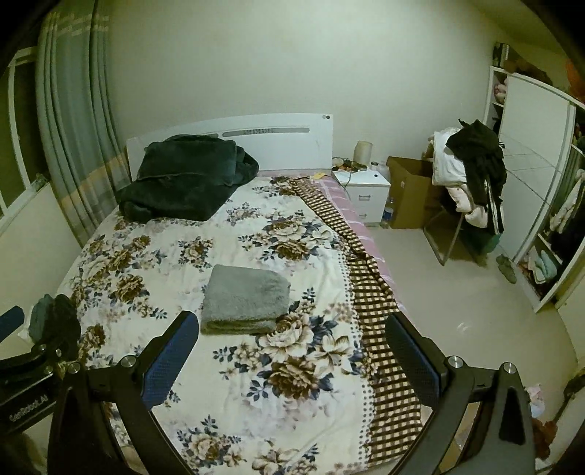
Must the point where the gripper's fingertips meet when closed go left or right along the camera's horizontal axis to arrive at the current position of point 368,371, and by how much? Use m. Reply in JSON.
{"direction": "right", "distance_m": 0.239}

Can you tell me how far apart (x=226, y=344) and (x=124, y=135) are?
1957mm

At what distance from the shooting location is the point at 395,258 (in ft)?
5.57

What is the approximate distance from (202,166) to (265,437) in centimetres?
143.9

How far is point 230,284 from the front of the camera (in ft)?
2.47

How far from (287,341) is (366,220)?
4.904 ft

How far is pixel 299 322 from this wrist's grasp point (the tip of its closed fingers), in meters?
0.65

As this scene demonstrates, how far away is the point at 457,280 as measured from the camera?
149.6cm

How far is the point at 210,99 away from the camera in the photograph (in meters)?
1.39

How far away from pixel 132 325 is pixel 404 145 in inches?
94.24

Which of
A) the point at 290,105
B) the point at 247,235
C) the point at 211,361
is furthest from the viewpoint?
the point at 290,105

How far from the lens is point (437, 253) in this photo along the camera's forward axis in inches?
67.39

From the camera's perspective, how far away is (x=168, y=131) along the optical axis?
1456 mm

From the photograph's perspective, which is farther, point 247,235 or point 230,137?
point 230,137

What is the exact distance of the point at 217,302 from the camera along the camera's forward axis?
0.68 meters

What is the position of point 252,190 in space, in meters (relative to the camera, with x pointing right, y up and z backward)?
(-0.253, 0.378, -1.442)

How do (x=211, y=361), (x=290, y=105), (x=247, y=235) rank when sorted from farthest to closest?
(x=290, y=105), (x=247, y=235), (x=211, y=361)

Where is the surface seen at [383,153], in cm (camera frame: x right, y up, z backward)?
(86.3, 87.8, -183.7)

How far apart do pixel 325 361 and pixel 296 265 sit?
0.43 metres

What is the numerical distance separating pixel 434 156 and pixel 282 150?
1232mm

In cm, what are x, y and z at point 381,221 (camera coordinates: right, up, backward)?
(83.1, 24.1, -195.0)

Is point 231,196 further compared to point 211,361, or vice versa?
point 231,196

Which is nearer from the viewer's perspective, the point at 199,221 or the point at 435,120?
the point at 199,221

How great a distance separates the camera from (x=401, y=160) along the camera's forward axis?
6.139 feet

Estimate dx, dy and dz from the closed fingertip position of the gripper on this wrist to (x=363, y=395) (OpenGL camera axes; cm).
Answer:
(21.2, -39.9, -40.6)

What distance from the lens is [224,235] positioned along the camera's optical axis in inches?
42.77

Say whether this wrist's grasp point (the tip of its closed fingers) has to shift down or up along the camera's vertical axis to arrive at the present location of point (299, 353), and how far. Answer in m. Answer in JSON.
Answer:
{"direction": "down", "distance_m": 0.291}
